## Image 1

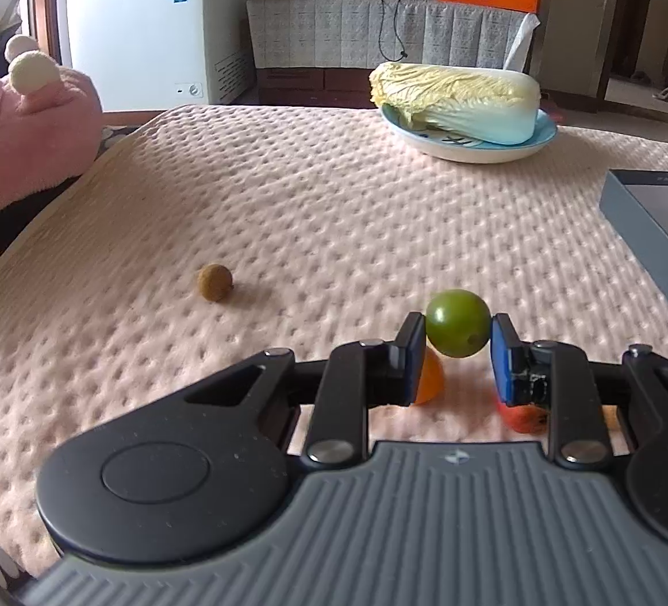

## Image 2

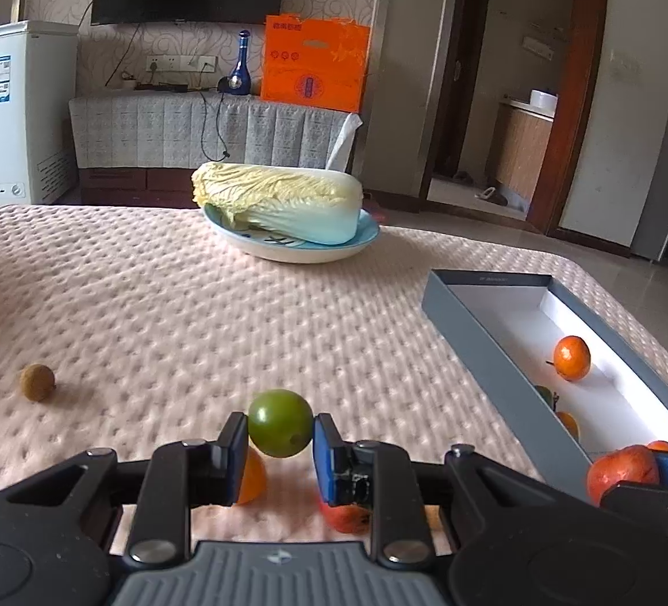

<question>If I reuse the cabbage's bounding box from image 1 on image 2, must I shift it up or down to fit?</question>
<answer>Down.</answer>
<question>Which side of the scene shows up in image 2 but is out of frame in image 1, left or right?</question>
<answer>Right.</answer>
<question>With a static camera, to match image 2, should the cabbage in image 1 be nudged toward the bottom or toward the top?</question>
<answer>Toward the bottom.</answer>
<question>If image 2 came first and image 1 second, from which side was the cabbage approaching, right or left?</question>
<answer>Left.</answer>
